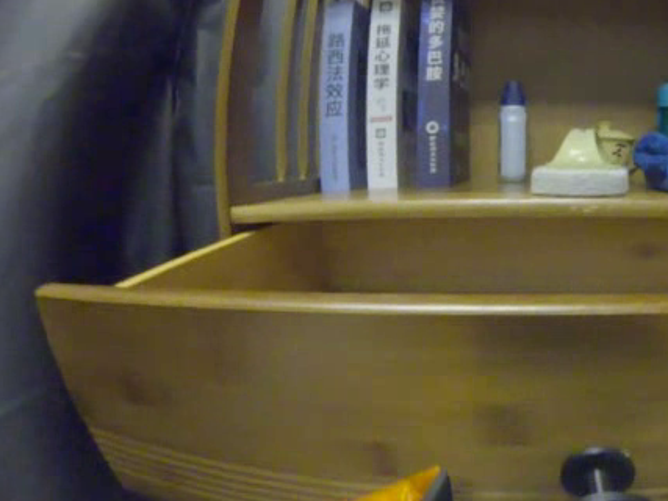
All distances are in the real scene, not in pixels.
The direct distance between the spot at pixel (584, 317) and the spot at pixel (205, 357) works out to 13.8 cm.
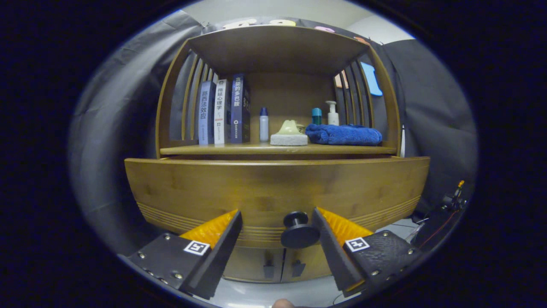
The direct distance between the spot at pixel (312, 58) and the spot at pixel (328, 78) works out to 20.1 cm.
